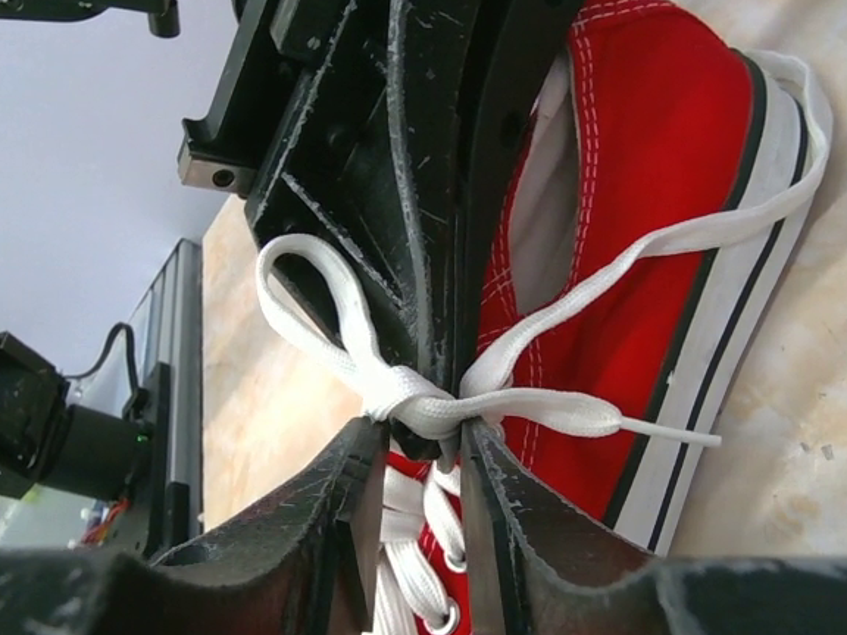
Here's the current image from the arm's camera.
Operator: If I flick the sneaker at x=669, y=131 sideways toward whichever left-or-right border of the image is farthest, does it go right or left?
Robot: left
Operator: To drop the sneaker at x=669, y=131 out of the shot soonest, which way should the camera pan, right or left?
Robot: left
Operator: After applying np.flipud to the image, which would appear lower, the white shoelace at x=405, y=399 or the sneaker at x=669, y=131?
Robot: the sneaker
